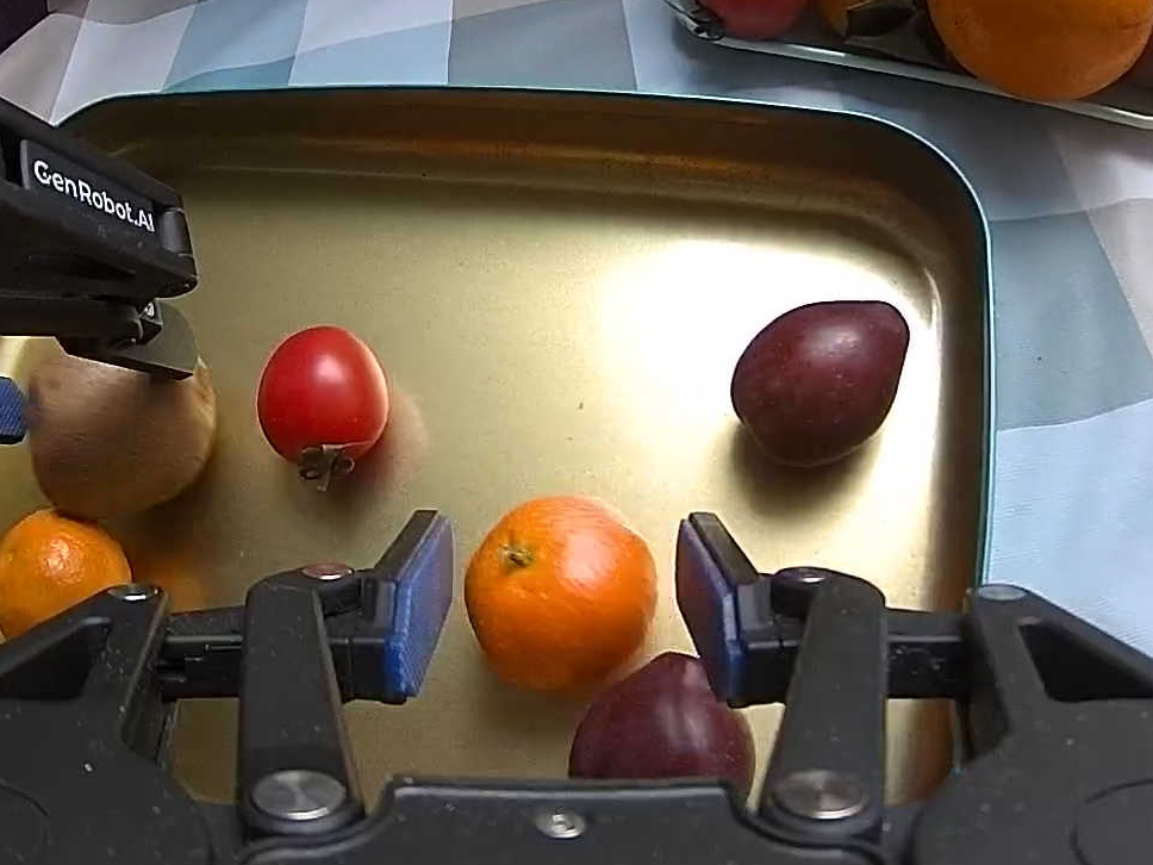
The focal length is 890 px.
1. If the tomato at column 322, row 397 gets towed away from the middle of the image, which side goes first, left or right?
left
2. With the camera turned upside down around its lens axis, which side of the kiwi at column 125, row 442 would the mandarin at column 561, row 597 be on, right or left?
left
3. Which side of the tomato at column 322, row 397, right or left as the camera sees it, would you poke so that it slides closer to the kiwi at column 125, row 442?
right
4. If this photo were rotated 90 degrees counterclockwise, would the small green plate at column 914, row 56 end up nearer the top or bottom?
top
